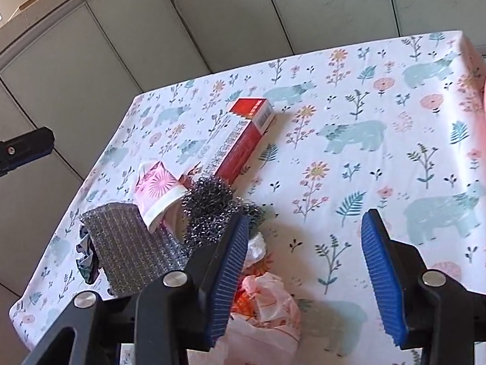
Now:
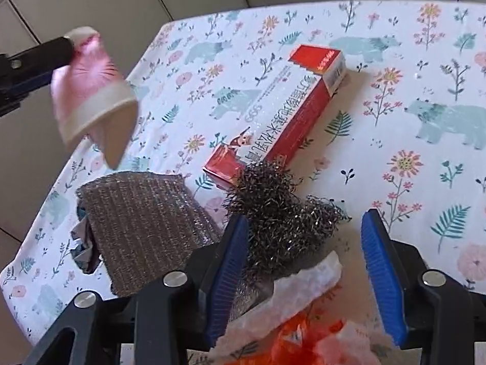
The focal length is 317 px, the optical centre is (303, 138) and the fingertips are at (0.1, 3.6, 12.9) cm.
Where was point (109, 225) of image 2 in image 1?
[106, 239]
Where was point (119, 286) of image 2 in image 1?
[118, 289]
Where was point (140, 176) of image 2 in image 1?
[127, 205]
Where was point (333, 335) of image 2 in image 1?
[254, 277]
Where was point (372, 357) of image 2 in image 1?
[284, 292]
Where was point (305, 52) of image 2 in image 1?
[240, 104]
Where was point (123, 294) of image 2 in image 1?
[122, 294]
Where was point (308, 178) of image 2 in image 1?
[247, 193]
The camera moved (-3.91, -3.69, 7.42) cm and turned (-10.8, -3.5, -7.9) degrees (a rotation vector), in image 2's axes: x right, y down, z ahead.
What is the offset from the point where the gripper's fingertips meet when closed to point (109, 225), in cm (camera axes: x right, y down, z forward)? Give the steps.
Match in image 1: (106, 239)
Lens distortion: significant, but it mostly cancels in the depth
Corrected for the turn = (106, 239) rotated by (10.8, 3.5, 7.9) degrees = (131, 150)
Parallax in y = 150 − 225 = -75 px
Pixels from centre = 150 − 138 = 12 px
Depth = (focal length × move down − pixels from centre × move ahead) / parallax = (317 × (-3.69) − 12 × 7.42) / (-75) = (-1169.73 − 89.04) / (-75) = -1258.77 / (-75) = 16.8 cm
Right of the camera ≈ -12.3 cm
Down from the camera ≈ 5.5 cm
From the fingertips = (right, down, depth) − fingertips = (-12.3, 5.5, 16.8) − (0.1, 3.6, 12.9) = (-12.4, 1.9, 3.9) cm
Would closing now pinch that exact spot? no
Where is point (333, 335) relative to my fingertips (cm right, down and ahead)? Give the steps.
Match in image 1: (254, 277)
Lens distortion: too large to triangulate
Depth by eye ≈ 11.6 cm
Right of the camera ≈ 1.3 cm
Down from the camera ≈ 8.4 cm
From the fingertips = (right, down, depth) − fingertips = (1.3, 8.4, 11.6) − (0.1, 3.6, 12.9) = (1.2, 4.8, -1.3) cm
Would closing now pinch that exact spot? no
